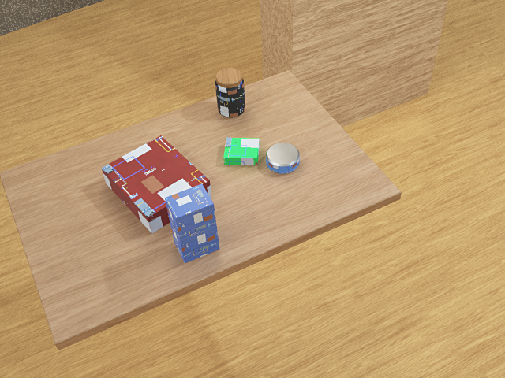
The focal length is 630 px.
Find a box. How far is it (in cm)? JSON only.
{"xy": [241, 151], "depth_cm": 159.8}
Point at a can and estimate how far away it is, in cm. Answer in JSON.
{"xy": [282, 158], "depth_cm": 156.5}
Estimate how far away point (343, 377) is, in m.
2.09
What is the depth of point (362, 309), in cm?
226.2
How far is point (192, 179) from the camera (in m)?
1.50
